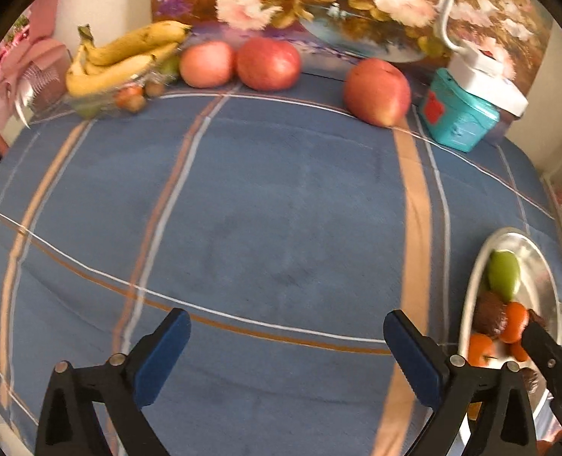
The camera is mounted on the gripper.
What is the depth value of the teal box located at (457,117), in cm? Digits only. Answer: 18.1
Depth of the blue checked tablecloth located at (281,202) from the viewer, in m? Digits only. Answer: 0.171
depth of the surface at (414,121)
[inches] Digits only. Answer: 9.3
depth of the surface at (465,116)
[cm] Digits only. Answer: 17.4
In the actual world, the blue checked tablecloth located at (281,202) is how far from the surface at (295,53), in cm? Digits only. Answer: 18.0
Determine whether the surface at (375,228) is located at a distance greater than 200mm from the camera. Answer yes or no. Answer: No.
